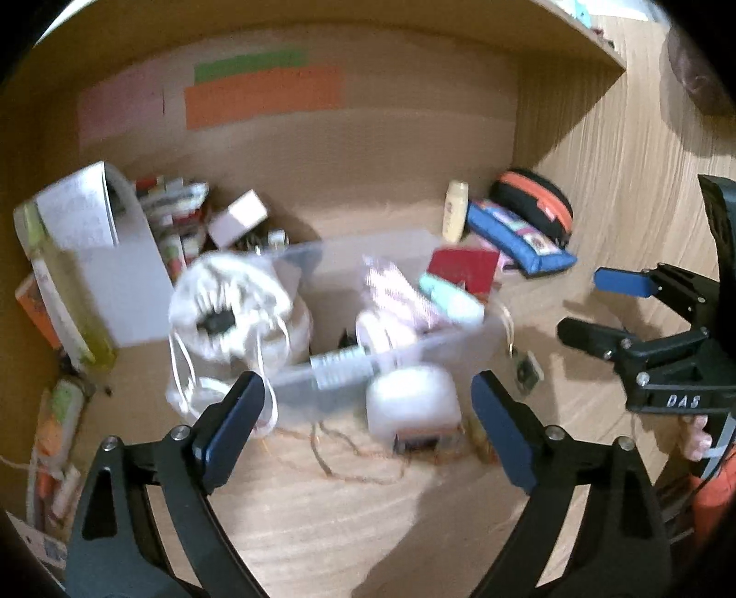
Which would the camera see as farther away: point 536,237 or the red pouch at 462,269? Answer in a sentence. In terms of distance to the camera, between point 536,237 and the red pouch at 462,269 the larger belongs to point 536,237.
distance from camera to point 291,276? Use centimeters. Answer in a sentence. From where the picture was taken, point 291,276 is about 21.7 centimeters away.
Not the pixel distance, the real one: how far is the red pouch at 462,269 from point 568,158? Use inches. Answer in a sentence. As the crow flies, the red pouch at 462,269 to point 568,158 is 11.7 inches.
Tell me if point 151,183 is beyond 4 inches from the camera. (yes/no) Yes
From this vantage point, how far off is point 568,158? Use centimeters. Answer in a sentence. From the viewpoint of this photo, point 568,158 is 31.1 centimeters away.
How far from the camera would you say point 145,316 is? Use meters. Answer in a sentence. Point 145,316 is at a depth of 0.250 meters.
